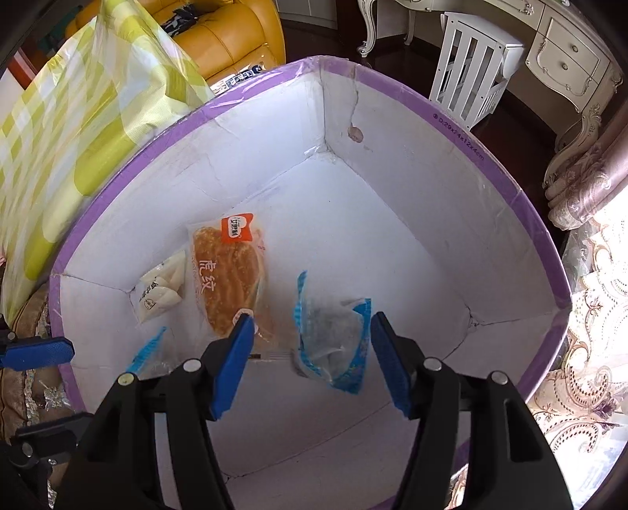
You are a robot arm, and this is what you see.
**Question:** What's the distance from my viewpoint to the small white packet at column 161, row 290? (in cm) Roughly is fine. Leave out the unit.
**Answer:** 18

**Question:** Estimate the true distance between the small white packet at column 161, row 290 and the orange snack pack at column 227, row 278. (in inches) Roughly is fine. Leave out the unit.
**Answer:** 3

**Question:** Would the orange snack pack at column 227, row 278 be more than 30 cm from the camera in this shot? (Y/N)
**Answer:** N

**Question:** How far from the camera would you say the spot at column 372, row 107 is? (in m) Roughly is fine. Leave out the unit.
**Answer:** 0.15

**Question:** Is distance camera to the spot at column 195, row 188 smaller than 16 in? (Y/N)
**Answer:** Y

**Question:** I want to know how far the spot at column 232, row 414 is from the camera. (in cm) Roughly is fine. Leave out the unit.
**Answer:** 17

